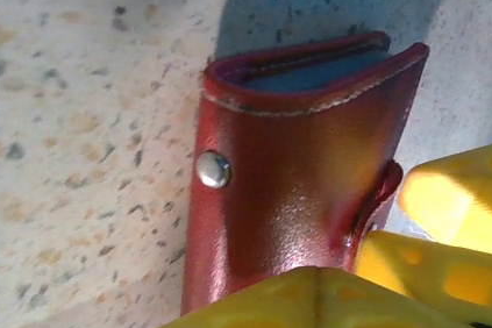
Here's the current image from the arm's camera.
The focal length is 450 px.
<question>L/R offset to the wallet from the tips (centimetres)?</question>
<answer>0.4 cm to the left</answer>
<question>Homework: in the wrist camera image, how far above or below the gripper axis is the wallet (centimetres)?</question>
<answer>2.6 cm up</answer>
